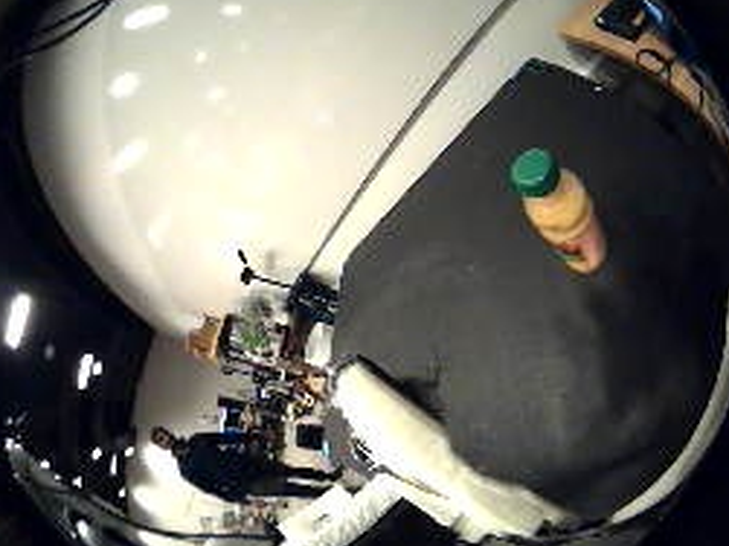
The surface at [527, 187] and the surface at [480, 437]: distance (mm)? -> 355mm
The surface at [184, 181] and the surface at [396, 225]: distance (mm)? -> 1029mm
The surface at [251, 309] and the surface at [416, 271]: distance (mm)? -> 1368mm
